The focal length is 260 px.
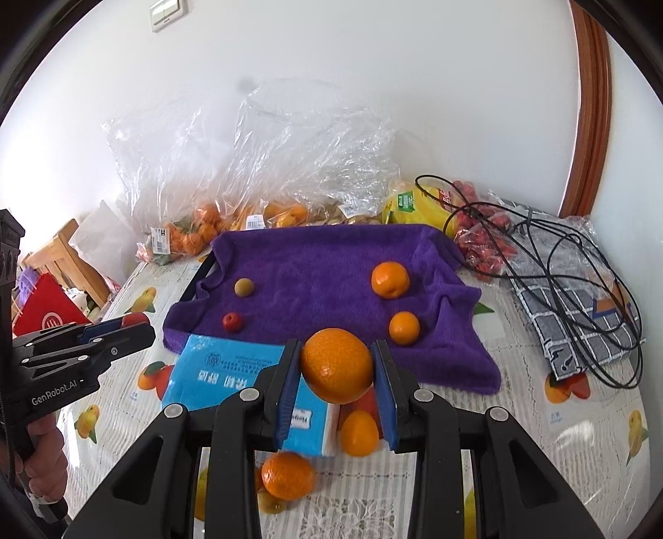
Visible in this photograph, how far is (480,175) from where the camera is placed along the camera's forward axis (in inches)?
15.77

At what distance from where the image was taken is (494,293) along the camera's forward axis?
0.283 m

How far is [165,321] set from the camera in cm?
26.8

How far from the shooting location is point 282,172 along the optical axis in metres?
0.361

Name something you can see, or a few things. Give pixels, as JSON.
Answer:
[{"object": "checked cloth", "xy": [575, 313]}, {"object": "wooden chair", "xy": [61, 257]}]

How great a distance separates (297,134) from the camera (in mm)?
322

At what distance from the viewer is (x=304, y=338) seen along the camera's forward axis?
275 millimetres

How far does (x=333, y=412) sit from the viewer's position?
174 mm

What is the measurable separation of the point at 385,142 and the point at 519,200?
12.86 inches

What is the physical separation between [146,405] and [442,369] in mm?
338

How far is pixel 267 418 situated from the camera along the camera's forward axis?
0.069m

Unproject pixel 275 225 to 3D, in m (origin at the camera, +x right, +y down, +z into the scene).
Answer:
(-0.095, -0.089, 0.390)

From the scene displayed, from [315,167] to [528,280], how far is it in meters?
0.341

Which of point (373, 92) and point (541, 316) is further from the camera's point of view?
point (373, 92)

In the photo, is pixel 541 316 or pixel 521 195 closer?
pixel 541 316

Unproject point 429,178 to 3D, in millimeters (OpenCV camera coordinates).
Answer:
(170, -189, 414)

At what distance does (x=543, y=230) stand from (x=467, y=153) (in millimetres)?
192

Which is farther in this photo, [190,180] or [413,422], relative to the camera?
[190,180]
